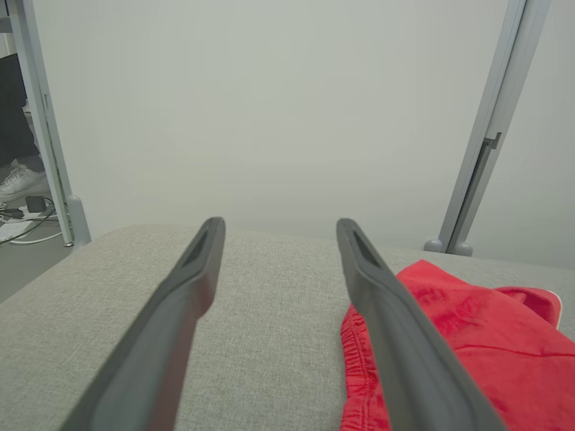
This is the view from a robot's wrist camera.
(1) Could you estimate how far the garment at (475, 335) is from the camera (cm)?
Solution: I'd estimate 19.3 centimetres.
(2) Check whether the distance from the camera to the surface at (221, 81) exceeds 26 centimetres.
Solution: yes
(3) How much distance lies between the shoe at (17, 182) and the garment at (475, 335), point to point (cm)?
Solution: Roughly 178.8 centimetres in a straight line.
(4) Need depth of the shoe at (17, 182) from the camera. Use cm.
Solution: The depth is 131.4 centimetres.
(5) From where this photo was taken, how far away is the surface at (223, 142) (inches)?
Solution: It's 26.8 inches away.
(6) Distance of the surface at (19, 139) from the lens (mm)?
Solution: Roughly 1391 millimetres.
